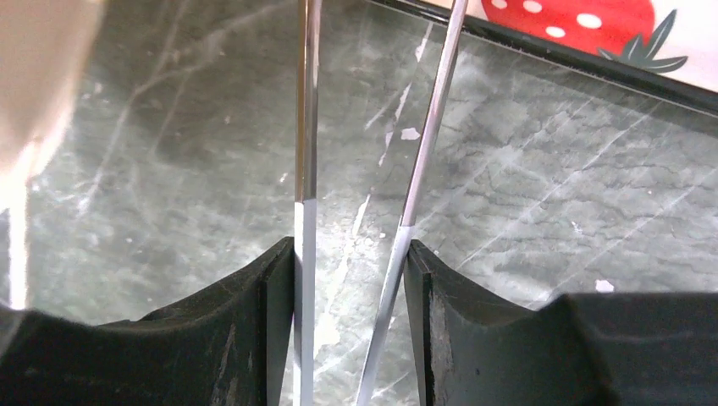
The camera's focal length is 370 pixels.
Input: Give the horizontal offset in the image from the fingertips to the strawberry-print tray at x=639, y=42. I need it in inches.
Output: 4 inches right
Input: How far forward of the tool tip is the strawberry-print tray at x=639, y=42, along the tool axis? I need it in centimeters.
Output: 6 centimeters
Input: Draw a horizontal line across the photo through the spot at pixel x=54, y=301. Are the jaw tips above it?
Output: yes
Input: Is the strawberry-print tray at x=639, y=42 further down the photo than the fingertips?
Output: no
